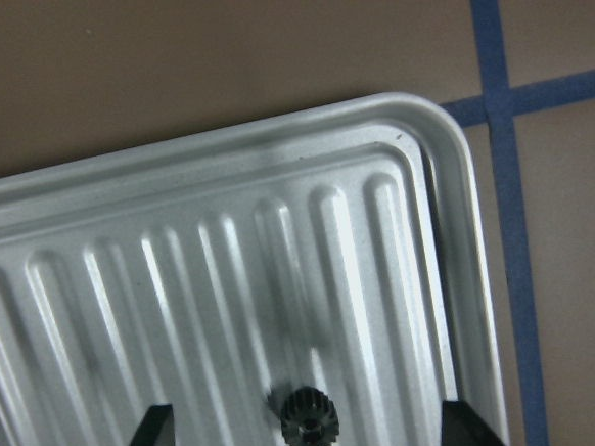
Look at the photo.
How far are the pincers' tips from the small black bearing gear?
1.6 cm
